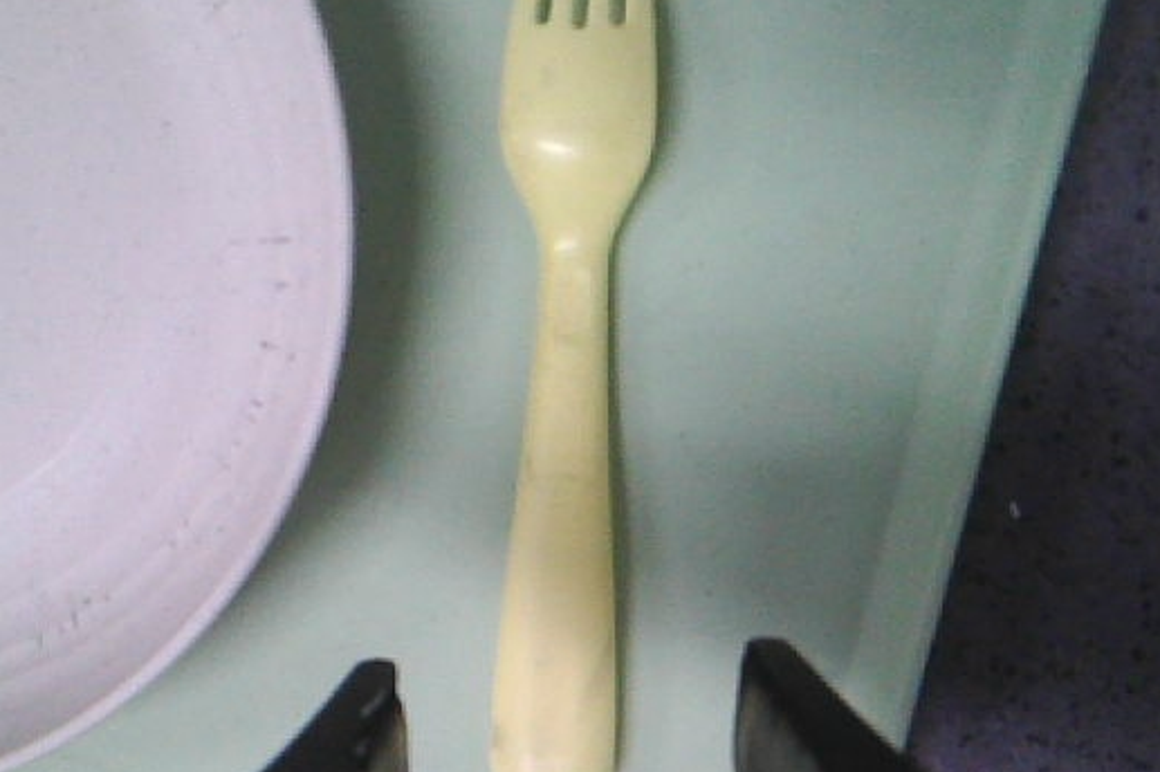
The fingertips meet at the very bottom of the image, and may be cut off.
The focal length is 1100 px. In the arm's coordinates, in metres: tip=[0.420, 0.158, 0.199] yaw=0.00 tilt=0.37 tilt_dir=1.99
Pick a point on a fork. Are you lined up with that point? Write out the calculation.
Fork: pixel (568, 402)
Spot straight below the gripper: (661, 604)
Error right in the image ≈ -0.014 m
Error up in the image ≈ 0.036 m
Image right, in the arm's axes = (cos(yaw), sin(yaw)) = (cos(0.00), sin(0.00)) = (1.000, 0.000)
Image up, in the arm's axes = (-sin(yaw), cos(yaw)) = (0.000, 1.000)
Move = error right × image right + error up × image up = -0.014 × (1.000, 0.000) + 0.036 × (0.000, 1.000) = (-0.014, 0.036) m
Goal = tip + move = (0.420, 0.158) + (-0.014, 0.036) = (0.406, 0.194) m
Distance to move = √((-0.014)² + 0.036²) = 0.039 m
Lined up (within 0.02 m)? 0.039 ≥ 0.02, so no
